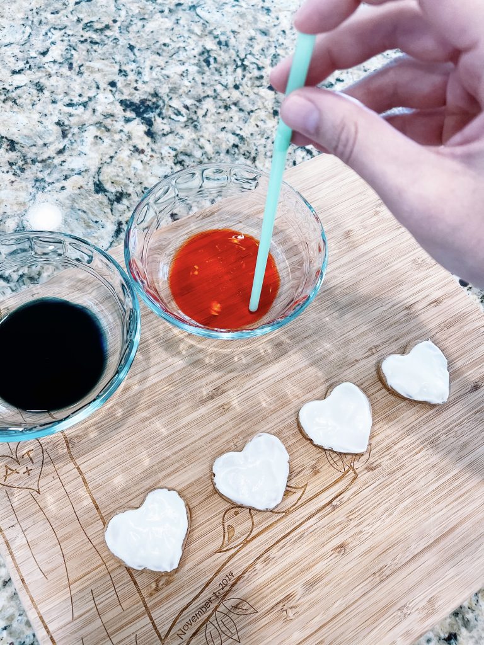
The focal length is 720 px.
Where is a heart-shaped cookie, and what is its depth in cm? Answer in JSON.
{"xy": [151, 532], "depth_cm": 37.8}
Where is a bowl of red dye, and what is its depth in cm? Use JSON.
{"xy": [223, 251], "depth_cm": 44.0}
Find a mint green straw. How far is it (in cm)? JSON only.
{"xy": [279, 163], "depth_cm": 34.6}
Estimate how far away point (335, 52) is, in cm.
37.6
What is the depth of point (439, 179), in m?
0.320
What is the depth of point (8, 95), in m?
0.520
